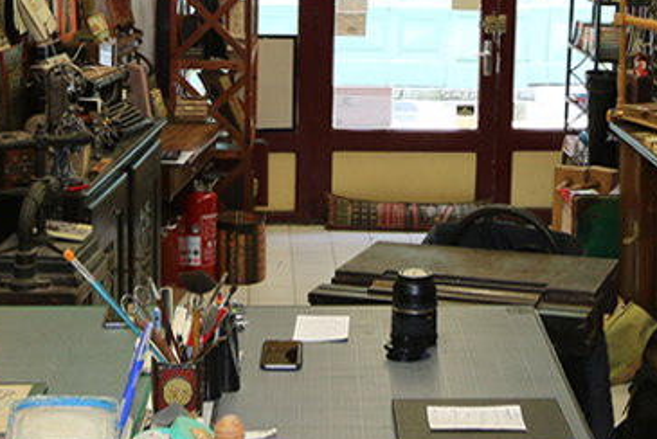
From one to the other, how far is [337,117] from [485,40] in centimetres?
106

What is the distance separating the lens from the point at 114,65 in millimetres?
7684

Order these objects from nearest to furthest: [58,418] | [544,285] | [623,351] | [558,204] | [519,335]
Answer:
[58,418] → [519,335] → [544,285] → [623,351] → [558,204]

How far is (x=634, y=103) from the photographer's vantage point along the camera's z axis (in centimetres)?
788

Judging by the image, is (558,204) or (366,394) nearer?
(366,394)

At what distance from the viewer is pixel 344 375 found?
337cm

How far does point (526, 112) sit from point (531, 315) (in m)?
5.73

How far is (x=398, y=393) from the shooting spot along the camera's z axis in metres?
3.24

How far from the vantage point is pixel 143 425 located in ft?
9.43

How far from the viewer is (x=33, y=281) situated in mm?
4723

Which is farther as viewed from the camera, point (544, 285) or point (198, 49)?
point (198, 49)

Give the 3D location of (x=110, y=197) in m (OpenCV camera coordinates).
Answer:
(-0.89, -0.09, 6.04)

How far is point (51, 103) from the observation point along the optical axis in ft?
20.3

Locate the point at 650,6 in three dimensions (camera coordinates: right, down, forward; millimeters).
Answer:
(1810, -1196, 8187)

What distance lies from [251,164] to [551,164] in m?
2.01

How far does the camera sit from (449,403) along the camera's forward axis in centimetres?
315

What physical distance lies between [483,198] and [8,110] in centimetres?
386

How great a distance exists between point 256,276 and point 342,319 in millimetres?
4518

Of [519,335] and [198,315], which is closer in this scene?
[198,315]

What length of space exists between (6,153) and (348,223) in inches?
158

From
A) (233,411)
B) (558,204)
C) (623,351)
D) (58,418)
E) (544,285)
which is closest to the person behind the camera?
(58,418)

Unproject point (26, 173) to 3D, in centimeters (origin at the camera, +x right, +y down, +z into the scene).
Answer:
(-115, -18, 563)

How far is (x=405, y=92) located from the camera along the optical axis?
938cm
